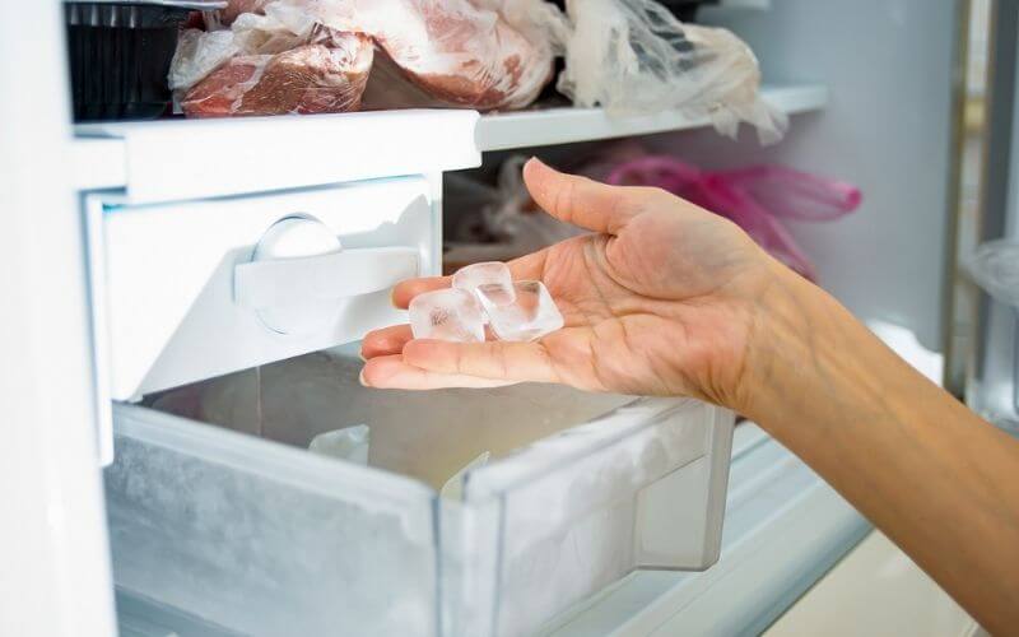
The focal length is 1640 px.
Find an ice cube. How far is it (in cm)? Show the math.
Position in the image: (520, 311)
Edge pixels: (479, 300), (562, 320)
Size in pixels = sqrt((562 - 479)**2 + (320 - 300)**2) = 85 px
Actual size ~ 3.1 cm
Depth = focal length * actual size / size in pixels = 1640 * 3.1 / 85 = 59.8 cm
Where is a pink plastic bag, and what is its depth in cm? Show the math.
Position in the image: (749, 199)
Edge pixels: (614, 168), (854, 209)
Size in pixels = sqrt((854 - 614)**2 + (209 - 168)**2) = 243 px
Actual size ~ 13.7 cm
Depth = focal length * actual size / size in pixels = 1640 * 13.7 / 243 = 92.5 cm
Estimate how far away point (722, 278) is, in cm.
60.4
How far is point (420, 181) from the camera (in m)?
0.613
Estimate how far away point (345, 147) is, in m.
0.572
